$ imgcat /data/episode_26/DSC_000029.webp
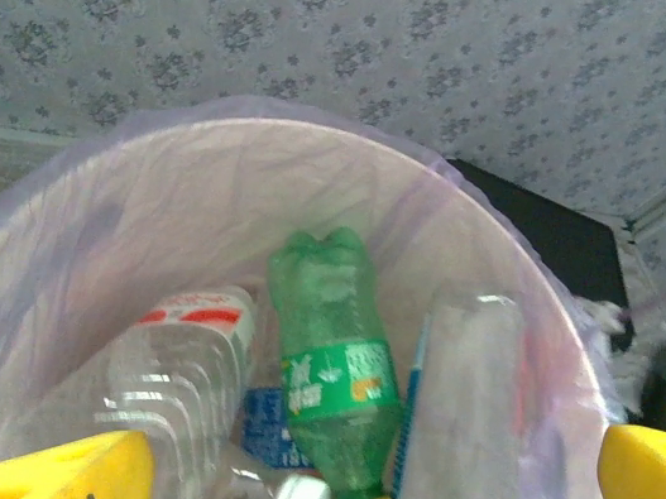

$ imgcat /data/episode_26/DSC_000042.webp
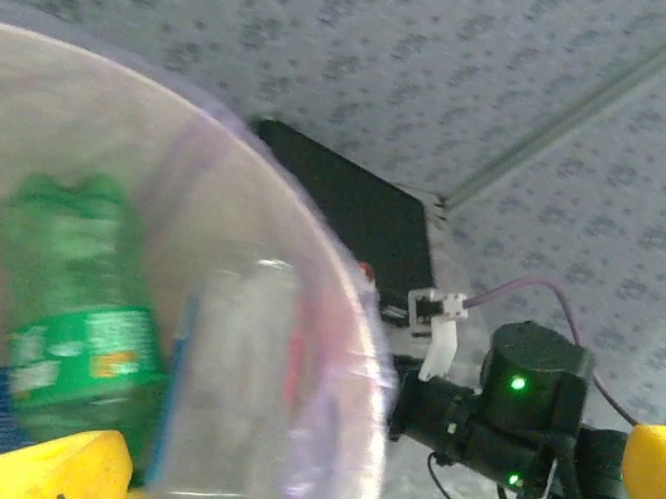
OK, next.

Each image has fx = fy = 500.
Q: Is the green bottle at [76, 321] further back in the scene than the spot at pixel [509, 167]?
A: No
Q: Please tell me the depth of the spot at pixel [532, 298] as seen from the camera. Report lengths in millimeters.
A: About 871 mm
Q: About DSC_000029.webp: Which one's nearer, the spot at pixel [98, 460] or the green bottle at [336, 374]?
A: The spot at pixel [98, 460]
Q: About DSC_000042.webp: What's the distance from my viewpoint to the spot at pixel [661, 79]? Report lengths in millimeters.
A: About 736 mm
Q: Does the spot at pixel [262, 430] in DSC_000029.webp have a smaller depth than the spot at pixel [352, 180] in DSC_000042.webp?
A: Yes
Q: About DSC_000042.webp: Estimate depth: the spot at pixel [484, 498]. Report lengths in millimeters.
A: About 657 mm
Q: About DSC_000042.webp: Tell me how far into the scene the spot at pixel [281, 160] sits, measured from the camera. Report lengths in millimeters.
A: About 623 mm
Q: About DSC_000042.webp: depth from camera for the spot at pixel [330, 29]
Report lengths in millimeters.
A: About 564 mm
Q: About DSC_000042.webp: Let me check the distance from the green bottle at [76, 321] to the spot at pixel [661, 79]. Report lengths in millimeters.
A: About 859 mm
